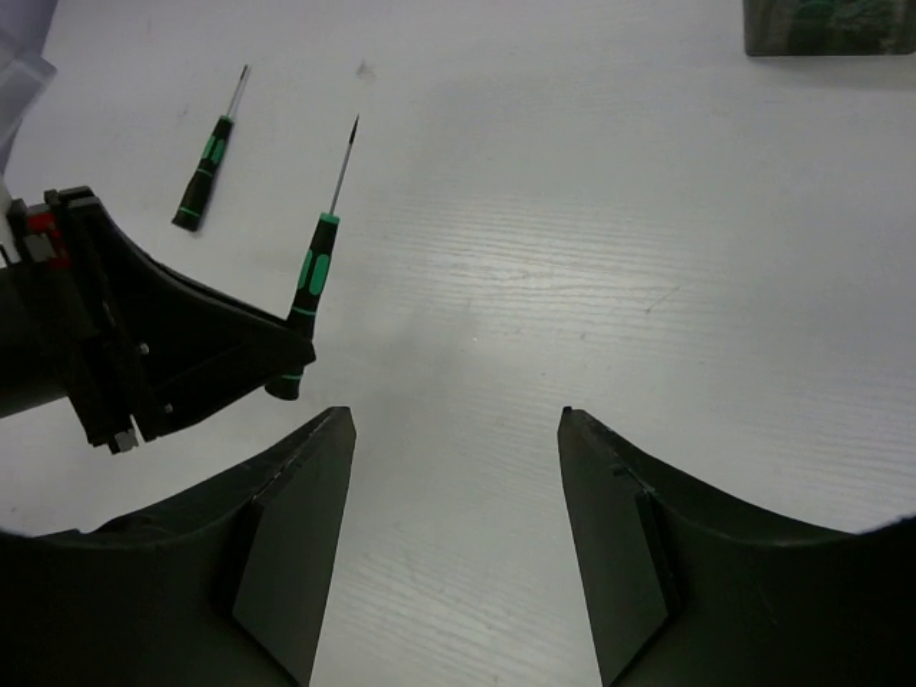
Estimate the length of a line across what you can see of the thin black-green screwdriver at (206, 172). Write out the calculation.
Real size ≈ 14.1 cm
Edge pixels: (184, 228), (249, 72)
Apparent size = √((249 - 184)² + (228 - 72)²) = 169 px
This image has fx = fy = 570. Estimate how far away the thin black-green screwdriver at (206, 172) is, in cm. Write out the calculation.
Distance from the camera = focal length · real size / apparent size = 570 · 14.1 / 169 = 47.6 cm
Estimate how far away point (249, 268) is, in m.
0.42
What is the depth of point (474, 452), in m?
0.31
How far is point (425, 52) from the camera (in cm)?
38.3
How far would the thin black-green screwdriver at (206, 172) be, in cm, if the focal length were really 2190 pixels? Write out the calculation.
Distance from the camera = focal length · real size / apparent size = 2190 · 14.1 / 169 = 182.7 cm
